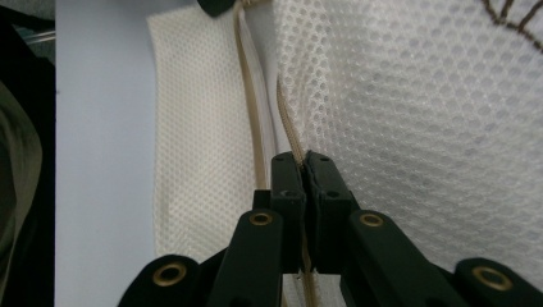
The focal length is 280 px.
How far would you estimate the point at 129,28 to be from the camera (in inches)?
9.39

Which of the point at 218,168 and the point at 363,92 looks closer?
the point at 363,92

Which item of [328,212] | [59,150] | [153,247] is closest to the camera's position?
[328,212]

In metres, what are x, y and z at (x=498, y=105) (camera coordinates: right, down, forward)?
(0.081, -0.017, 0.098)

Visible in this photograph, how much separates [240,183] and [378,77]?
0.328 feet

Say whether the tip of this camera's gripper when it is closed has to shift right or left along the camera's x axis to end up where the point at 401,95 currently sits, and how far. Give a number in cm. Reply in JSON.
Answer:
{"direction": "right", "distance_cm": 4.4}

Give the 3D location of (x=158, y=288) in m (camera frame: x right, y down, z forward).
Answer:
(-0.021, 0.025, 0.051)

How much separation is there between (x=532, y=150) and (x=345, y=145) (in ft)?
0.215

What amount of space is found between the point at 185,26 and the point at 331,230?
0.211 meters

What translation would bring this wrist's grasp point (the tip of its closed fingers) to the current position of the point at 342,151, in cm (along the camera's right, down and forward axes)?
(2.5, -0.7, 1.8)

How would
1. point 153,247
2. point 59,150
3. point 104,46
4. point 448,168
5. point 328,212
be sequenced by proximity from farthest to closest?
point 104,46
point 59,150
point 153,247
point 448,168
point 328,212

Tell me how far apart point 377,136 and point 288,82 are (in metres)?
0.049

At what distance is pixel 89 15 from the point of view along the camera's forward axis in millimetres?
245

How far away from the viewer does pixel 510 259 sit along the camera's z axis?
0.335ft

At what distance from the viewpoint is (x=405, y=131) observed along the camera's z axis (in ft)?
0.369

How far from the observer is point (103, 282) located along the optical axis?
0.166 meters

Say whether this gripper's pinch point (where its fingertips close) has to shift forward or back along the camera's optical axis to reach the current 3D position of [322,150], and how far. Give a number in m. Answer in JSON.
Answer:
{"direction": "forward", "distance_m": 0.023}

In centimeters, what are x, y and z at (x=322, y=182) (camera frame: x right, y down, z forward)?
(1.6, 0.9, 8.5)

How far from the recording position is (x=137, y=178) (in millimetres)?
190

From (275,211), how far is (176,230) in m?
0.122

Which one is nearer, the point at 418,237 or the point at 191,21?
the point at 418,237

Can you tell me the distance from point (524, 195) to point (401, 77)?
61 mm

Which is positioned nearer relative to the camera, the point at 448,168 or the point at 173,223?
the point at 448,168

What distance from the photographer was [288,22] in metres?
0.129

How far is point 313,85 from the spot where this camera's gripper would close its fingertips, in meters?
0.048

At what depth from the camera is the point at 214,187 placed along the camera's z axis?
176 millimetres

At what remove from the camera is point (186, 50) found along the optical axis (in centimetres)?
21.6
